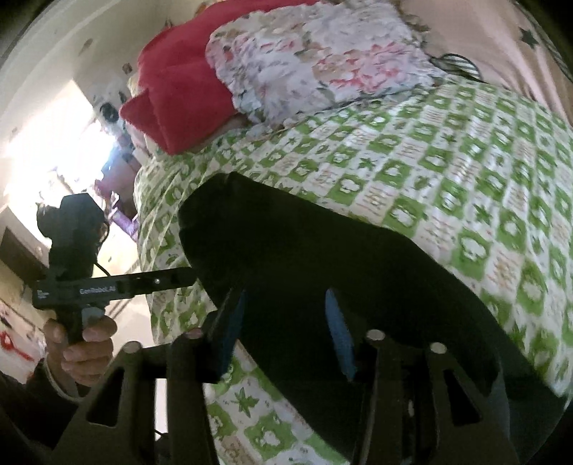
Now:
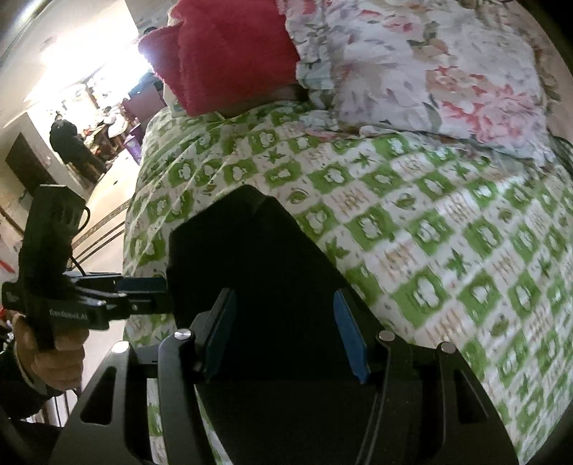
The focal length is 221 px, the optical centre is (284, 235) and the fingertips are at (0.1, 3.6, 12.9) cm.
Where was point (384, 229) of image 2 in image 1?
[311, 168]
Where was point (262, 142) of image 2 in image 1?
[225, 157]
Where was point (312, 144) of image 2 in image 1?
[258, 145]
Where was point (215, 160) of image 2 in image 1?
[196, 179]
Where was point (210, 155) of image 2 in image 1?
[192, 177]
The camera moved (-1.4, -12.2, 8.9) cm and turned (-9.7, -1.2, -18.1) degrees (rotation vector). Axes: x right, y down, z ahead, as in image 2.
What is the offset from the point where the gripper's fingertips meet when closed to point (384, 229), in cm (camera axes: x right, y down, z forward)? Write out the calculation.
In image 1: (311, 168)
Lens distortion: small
Corrected for the turn = (311, 168) rotated by (9.7, 1.2, 18.1) degrees = (345, 138)
Disparity in y = 138 − 229 = -91 px
Pixels from centre = 138 − 235 = -97 px
Depth = (focal length × move down − pixels from centre × move ahead) ÷ disparity = (221 × (-12.2) − (-97) × 8.9) ÷ (-91) = (-2696.2 − (-863.3)) ÷ (-91) = -1832.9 ÷ (-91) = 20.1 cm
Right of the camera ≈ 9.8 cm
Down from the camera ≈ -0.6 cm
From the fingertips = (right, down, depth) − fingertips = (9.8, -0.6, 20.1) − (0.1, 3.6, 12.9) = (9.7, -4.2, 7.2) cm
Would the fingertips close on that exact spot? no
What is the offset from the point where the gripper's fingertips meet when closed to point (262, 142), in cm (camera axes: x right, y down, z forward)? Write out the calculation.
In image 1: (225, 157)
Lens distortion: too large to triangulate
Estimated depth ≈ 29.5 cm
Right of the camera ≈ -3.1 cm
Down from the camera ≈ -13.4 cm
From the fingertips = (right, down, depth) − fingertips = (-3.1, -13.4, 29.5) − (0.1, 3.6, 12.9) = (-3.2, -17.0, 16.6) cm
Would the fingertips close on that exact spot? no
